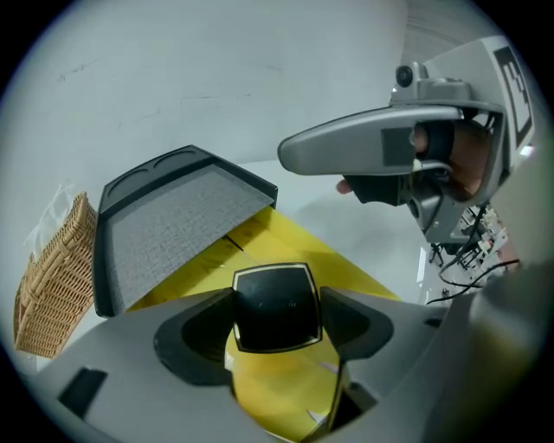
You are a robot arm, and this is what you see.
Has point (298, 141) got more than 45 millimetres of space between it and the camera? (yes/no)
yes
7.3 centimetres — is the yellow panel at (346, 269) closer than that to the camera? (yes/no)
no
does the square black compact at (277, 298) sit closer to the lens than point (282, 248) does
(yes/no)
yes
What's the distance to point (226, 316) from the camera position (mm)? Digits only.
87
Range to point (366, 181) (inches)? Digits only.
3.9
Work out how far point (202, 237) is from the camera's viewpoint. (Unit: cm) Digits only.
11.3
